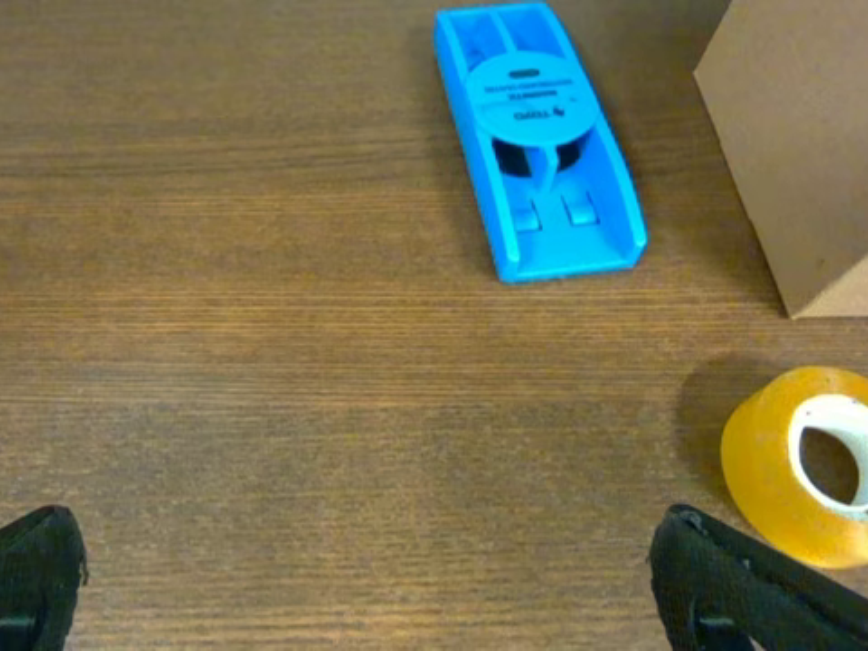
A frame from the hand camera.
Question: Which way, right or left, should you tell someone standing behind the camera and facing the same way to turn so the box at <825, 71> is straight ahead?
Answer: Right

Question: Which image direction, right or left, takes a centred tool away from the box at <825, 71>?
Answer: Left

